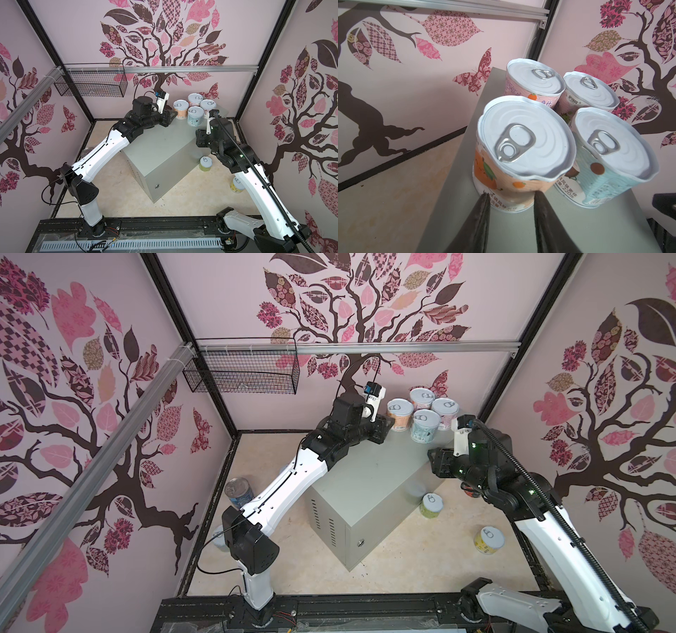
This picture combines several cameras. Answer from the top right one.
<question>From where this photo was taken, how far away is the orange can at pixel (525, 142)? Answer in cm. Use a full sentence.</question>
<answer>The z-distance from the camera to the orange can at pixel (525, 142) is 9.9 centimetres.</answer>
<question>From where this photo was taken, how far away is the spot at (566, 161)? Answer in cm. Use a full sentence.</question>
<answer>The z-distance from the camera to the spot at (566, 161) is 9.7 centimetres.</answer>
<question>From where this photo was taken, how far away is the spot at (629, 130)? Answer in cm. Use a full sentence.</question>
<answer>The z-distance from the camera to the spot at (629, 130) is 14.1 centimetres.</answer>
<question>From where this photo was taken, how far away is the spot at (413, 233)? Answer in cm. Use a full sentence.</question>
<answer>The z-distance from the camera to the spot at (413, 233) is 37.2 centimetres.</answer>
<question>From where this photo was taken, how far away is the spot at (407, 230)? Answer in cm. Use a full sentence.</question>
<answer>The z-distance from the camera to the spot at (407, 230) is 37.3 centimetres.</answer>
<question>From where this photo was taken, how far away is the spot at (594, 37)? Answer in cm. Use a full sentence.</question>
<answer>The z-distance from the camera to the spot at (594, 37) is 47.0 centimetres.</answer>
